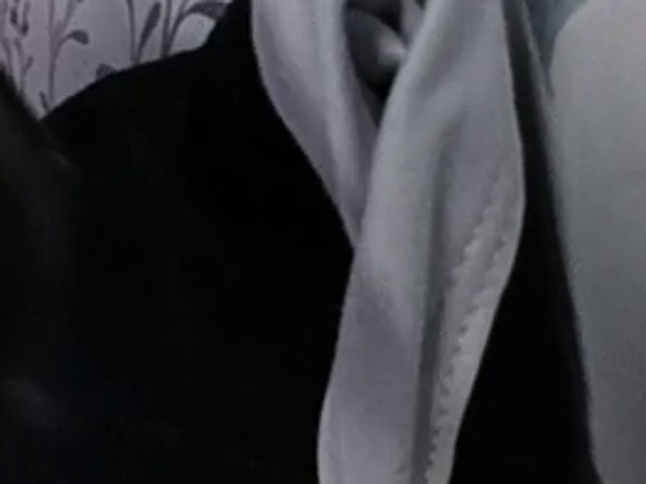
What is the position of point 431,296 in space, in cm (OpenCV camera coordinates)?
(1.0, 0.5, 8.1)

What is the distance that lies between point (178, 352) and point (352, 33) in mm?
44

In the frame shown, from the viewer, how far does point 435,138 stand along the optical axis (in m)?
0.079

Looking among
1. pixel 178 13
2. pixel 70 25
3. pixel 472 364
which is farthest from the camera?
pixel 70 25

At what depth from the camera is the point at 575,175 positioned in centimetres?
8.7

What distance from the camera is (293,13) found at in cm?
8.2

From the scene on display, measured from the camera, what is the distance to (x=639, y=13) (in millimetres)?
78

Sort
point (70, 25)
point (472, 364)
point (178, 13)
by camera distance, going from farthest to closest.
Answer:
point (70, 25)
point (178, 13)
point (472, 364)

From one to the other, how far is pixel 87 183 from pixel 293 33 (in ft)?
0.107

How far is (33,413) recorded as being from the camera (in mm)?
97

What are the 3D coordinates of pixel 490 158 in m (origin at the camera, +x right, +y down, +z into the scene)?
(0.016, -0.008, 0.081)

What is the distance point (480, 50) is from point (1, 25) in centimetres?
13.6

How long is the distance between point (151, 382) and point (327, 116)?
0.040 meters

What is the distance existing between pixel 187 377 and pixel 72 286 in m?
0.018

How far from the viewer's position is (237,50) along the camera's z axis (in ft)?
0.322

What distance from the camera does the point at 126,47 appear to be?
0.142 m

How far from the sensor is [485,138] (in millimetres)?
81

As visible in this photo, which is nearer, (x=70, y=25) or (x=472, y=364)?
(x=472, y=364)

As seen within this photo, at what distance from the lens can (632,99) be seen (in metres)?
0.080

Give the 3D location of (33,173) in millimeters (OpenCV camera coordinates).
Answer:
(-34, -7, 94)

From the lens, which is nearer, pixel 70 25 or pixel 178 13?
pixel 178 13
